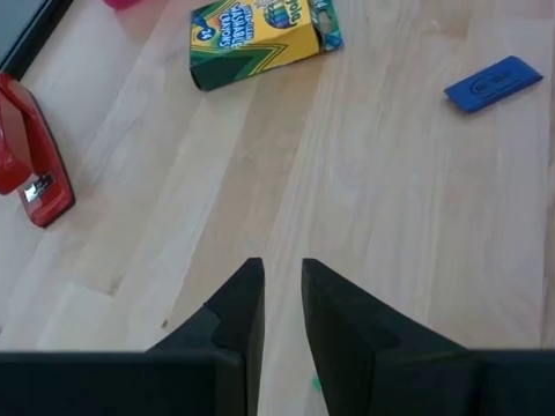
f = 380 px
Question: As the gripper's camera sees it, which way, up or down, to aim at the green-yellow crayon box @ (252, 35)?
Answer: up

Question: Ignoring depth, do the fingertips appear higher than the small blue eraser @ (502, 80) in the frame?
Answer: no

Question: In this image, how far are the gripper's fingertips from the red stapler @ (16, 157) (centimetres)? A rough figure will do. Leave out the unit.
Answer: 25

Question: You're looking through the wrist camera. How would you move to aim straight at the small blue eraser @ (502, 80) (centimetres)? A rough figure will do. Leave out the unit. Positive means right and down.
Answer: 14, -5

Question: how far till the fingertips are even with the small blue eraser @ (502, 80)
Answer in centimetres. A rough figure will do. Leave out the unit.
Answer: 13

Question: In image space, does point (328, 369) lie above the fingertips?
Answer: no

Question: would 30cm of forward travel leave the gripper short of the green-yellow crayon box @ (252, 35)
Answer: no

